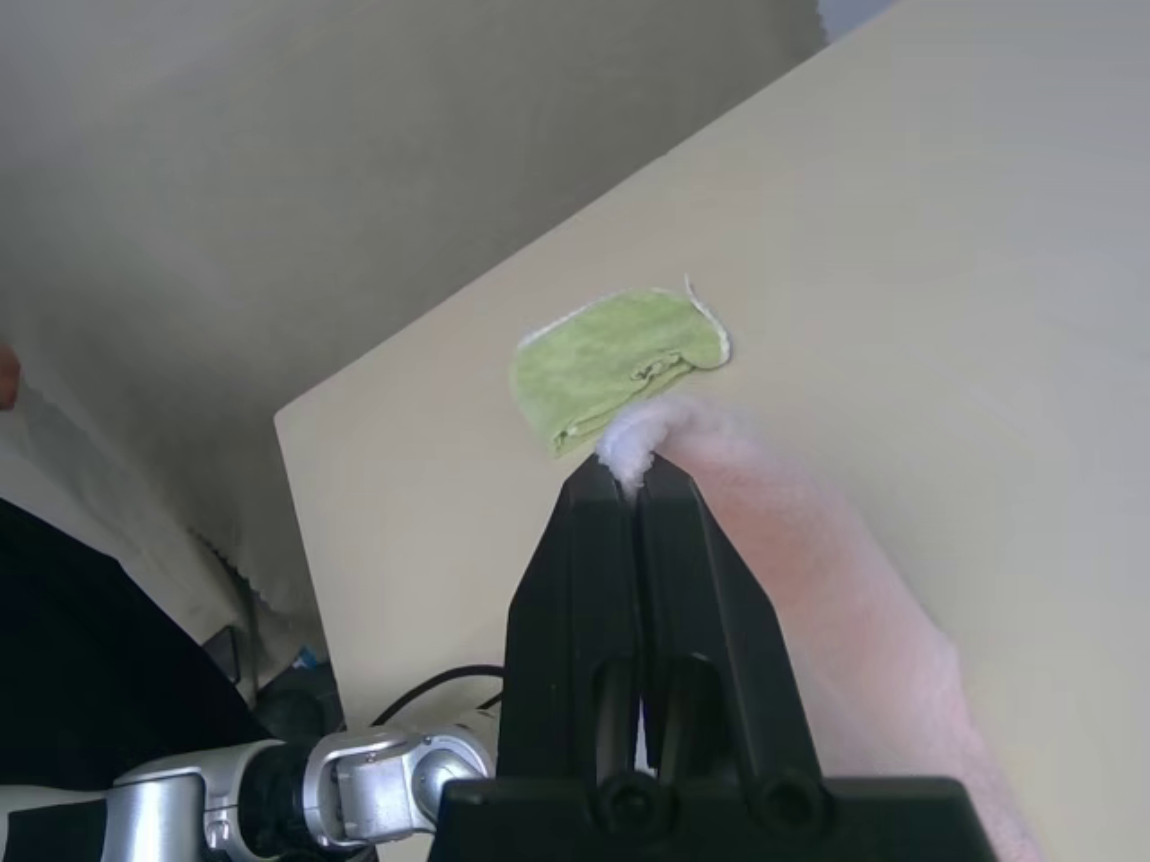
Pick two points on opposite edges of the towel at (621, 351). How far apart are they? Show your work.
Physical size: about 17.2 cm
Edges: (521, 409), (702, 306)
Size in the image = sqrt((702 - 521)^2 + (409 - 306)^2) = 208 px
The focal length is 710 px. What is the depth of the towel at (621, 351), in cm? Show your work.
Distance = focal length * physical size / size in the image = 710 * 17.2 / 208 = 58.7 cm
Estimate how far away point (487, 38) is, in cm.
101.2
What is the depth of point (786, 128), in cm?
68.8
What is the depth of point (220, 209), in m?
1.004
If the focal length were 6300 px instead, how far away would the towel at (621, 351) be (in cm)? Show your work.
Distance = focal length * physical size / size in the image = 6300 * 17.2 / 208 = 521.0 cm
